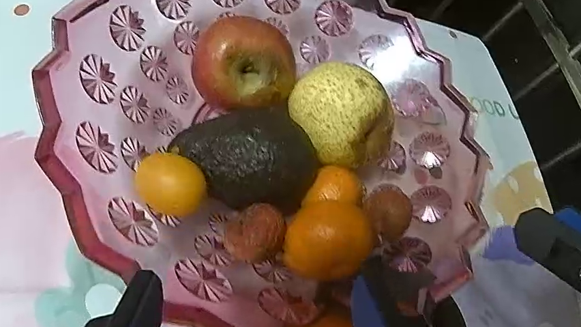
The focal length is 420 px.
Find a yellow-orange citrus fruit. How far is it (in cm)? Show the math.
Position in the image: (169, 181)
Edges: (137, 168), (203, 201)
Apparent span = √((203 - 137)² + (201 - 168)²) = 74 px
True span ≈ 3.7 cm
Distance = focal length × true span / apparent span = 420 × 3.7 / 74 = 21.0 cm
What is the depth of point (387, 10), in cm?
29.3
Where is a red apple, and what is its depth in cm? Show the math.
Position in the image: (245, 64)
Edges: (191, 63), (294, 63)
Apparent span = 294 - 191 = 103 px
True span ≈ 6.3 cm
Distance = focal length × true span / apparent span = 420 × 6.3 / 103 = 25.7 cm
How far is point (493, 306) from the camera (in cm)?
29.7
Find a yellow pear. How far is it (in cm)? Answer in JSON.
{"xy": [343, 108], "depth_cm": 23.1}
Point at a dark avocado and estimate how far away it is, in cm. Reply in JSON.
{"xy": [252, 157], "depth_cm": 21.9}
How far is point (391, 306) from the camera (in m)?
0.099
